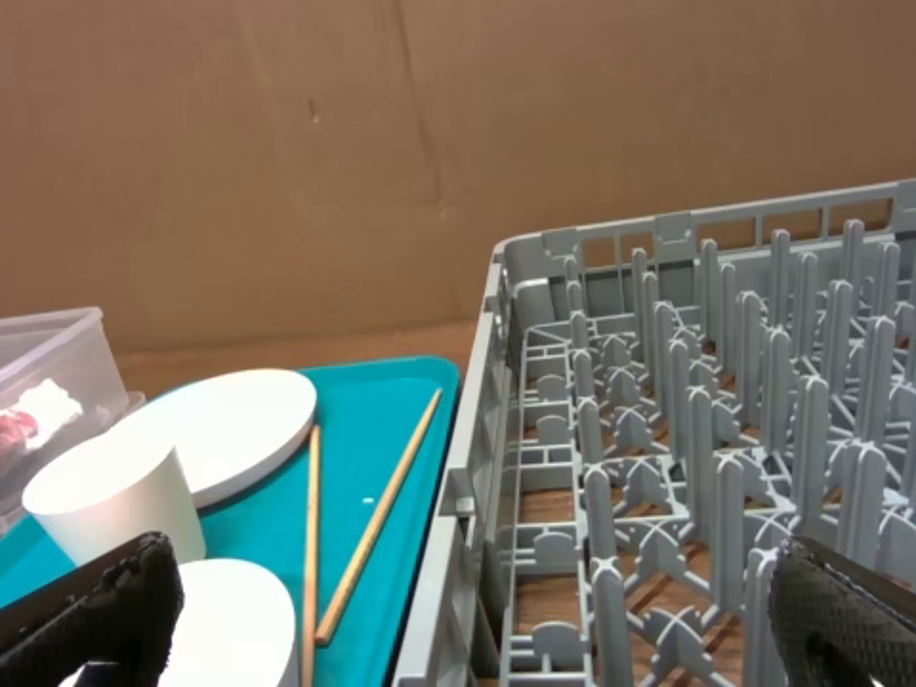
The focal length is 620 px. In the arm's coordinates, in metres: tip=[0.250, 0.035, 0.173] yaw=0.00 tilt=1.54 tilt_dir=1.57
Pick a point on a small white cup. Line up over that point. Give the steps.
Small white cup: pixel (105, 495)
Spot straight below the gripper: below the picture
Gap right in the picture ≈ -0.208 m
Gap up in the picture ≈ 0.176 m
Picture right, in the arm's axes = (cos(yaw), sin(yaw)) = (cos(0.00), sin(0.00)) = (1.000, 0.000)
Picture up, in the arm's axes = (-sin(yaw), cos(yaw)) = (0.000, 1.000)
Move = gap right × picture right + gap up × picture up = -0.208 × (1.000, 0.000) + 0.176 × (0.000, 1.000) = (-0.208, 0.176) m
Goal = tip + move = (0.250, 0.035) + (-0.208, 0.176) = (0.042, 0.211) m
Length of the move = √((-0.208)² + 0.176²) = 0.272 m
Lined up before the move (within 0.02 m)? 0.272 ≥ 0.02, so no
